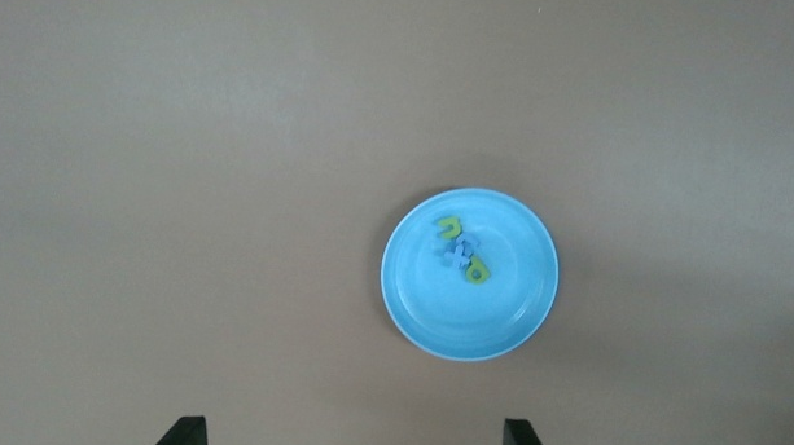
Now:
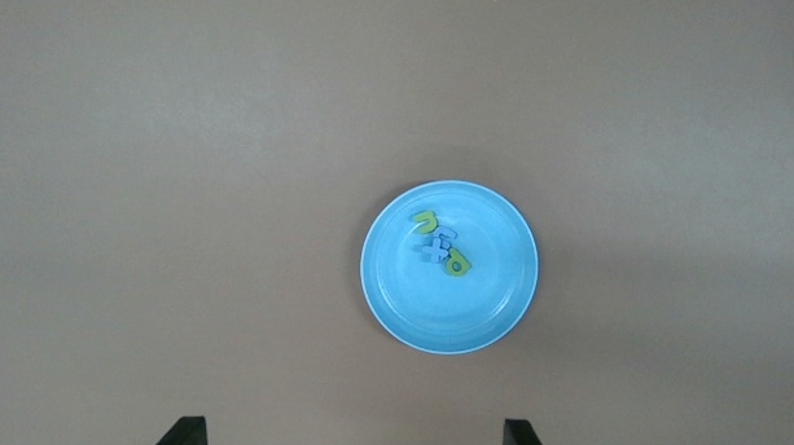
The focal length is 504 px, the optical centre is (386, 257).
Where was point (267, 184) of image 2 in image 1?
[293, 176]
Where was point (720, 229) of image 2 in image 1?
[740, 258]
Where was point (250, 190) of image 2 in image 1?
[276, 181]
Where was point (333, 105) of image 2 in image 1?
[367, 102]
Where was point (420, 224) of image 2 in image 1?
[444, 229]
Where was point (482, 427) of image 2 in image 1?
[486, 434]
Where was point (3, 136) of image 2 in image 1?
[28, 106]
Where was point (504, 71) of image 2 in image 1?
[542, 83]
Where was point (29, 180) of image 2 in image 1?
[51, 153]
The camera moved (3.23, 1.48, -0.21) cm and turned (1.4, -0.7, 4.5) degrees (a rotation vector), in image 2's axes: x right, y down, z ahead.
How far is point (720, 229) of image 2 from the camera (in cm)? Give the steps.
In image 1: (740, 258)
Lens distortion: small
Without the rotation = (740, 258) rotated by (-1.4, 0.7, -4.5) degrees = (749, 242)
Shift in x = 749 - 720 = 29 px
Pixels from centre = 749 - 386 = 363 px
Depth = (focal length * move right - pixels from centre * move ahead) / shift = (504 * 3.23 - 363 * (-0.21)) / 29 = (1627.92 - (-76.23)) / 29 = 1704.15 / 29 = 58.8 cm
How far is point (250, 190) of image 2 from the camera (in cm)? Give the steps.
In image 1: (276, 181)
Lens distortion: small
Without the rotation = (276, 181) rotated by (-1.4, 0.7, -4.5) degrees = (278, 202)
Shift in x = 278 - 250 = 28 px
Pixels from centre = 278 - 386 = -108 px
Depth = (focal length * move right - pixels from centre * move ahead) / shift = (504 * 3.23 - (-108) * (-0.21)) / 28 = (1627.92 - 22.68) / 28 = 1605.24 / 28 = 57.3 cm
